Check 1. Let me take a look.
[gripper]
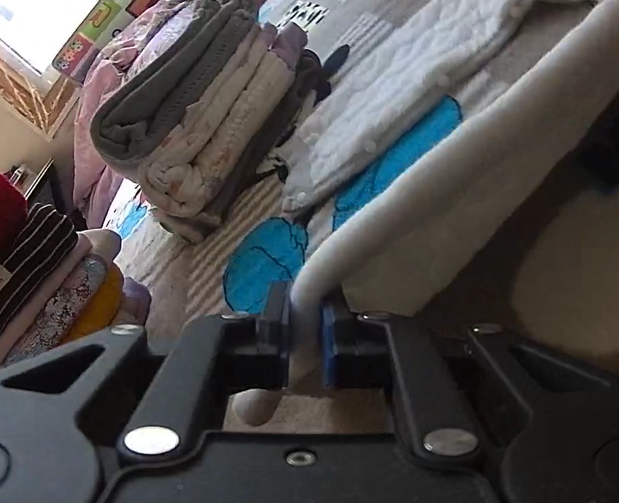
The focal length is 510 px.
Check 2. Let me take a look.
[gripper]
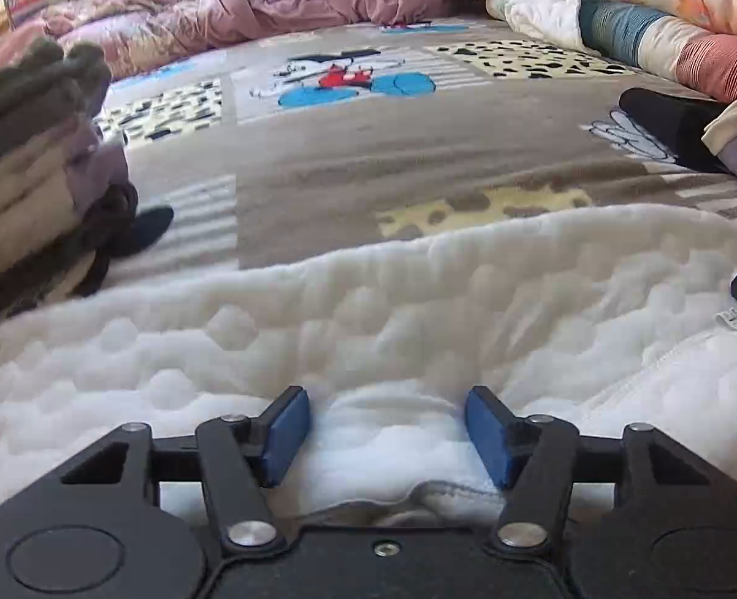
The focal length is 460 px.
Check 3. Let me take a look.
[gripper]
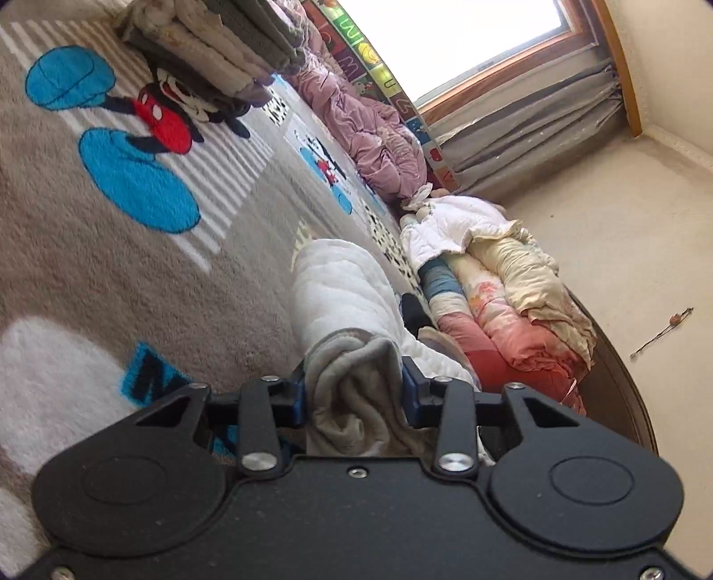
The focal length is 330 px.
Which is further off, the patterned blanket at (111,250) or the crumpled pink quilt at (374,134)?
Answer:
the crumpled pink quilt
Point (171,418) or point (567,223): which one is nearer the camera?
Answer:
point (171,418)
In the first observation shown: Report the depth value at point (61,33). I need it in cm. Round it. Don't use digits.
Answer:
one hundred sixty-two centimetres
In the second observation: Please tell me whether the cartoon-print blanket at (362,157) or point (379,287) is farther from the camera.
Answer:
the cartoon-print blanket at (362,157)
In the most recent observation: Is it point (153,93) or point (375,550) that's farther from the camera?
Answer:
point (153,93)
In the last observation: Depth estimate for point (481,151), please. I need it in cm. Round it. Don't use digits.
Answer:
one hundred seventy-one centimetres
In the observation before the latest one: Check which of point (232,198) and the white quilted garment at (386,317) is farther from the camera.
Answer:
point (232,198)
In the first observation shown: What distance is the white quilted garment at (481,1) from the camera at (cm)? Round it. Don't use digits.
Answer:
thirty-two centimetres
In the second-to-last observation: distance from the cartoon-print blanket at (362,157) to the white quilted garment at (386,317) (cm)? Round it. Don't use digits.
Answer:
nineteen centimetres
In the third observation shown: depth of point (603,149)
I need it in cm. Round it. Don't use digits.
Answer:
one hundred sixty-seven centimetres
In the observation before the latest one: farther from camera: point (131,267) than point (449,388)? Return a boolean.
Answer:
true
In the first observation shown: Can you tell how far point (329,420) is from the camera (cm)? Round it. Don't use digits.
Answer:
twenty-two centimetres
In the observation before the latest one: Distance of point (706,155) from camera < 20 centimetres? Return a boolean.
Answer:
false
